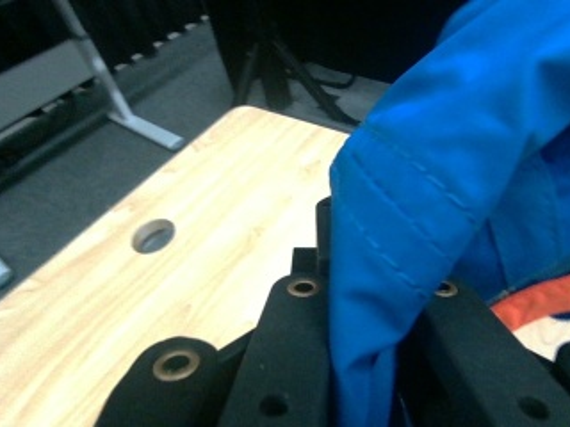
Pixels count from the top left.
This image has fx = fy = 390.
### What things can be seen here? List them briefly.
Blue fabric with orange trim, black gripper, wooden table, metal stand, grey floor

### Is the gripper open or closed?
It looks closed on the blue fabric.

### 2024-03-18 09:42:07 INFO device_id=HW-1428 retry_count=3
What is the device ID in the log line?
The device ID is HW-1428.

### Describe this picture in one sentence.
A black gripper is at a piece of stitched blue fabric above a light wooden table, with a grey floor and dark background behind it.

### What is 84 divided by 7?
84 divided by 7 is 12.

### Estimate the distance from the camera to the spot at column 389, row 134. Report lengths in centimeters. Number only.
6.8

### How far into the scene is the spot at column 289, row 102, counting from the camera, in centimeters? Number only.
164.0

